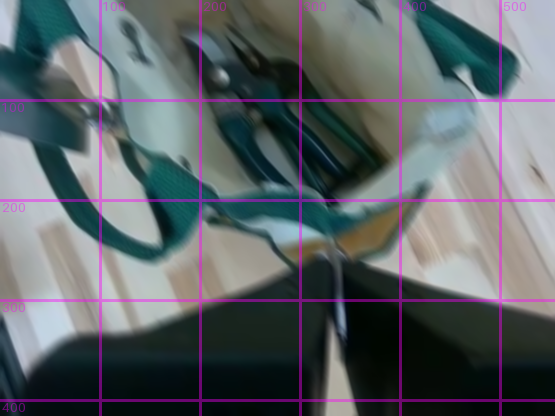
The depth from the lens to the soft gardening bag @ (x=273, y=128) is 26.6 cm.
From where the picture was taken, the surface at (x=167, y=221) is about 13.5 cm away.
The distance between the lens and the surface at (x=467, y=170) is 26.2 cm.
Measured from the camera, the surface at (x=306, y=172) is 26.2 cm away.
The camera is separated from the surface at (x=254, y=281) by 28.1 cm.
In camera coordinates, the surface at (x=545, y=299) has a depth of 24.9 cm.
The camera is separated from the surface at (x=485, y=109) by 26.3 cm.
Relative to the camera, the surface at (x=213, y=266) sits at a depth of 28.6 cm.
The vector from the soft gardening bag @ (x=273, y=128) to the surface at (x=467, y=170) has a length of 14.1 cm.
